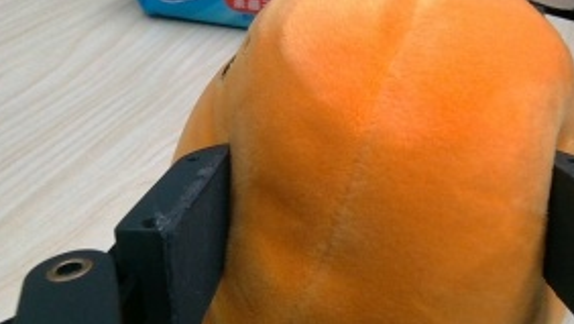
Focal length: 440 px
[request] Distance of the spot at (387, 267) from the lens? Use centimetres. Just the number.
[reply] 6.7
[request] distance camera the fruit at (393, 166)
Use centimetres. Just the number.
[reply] 6.7
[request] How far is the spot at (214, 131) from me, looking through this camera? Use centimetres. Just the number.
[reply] 9.2
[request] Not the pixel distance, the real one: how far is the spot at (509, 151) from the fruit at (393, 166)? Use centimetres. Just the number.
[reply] 1.9
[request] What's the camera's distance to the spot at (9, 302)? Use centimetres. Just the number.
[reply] 17.4
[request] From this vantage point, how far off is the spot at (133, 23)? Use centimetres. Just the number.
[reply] 32.0
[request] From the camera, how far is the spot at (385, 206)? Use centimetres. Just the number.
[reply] 6.7
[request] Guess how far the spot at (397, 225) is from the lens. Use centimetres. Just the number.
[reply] 6.7
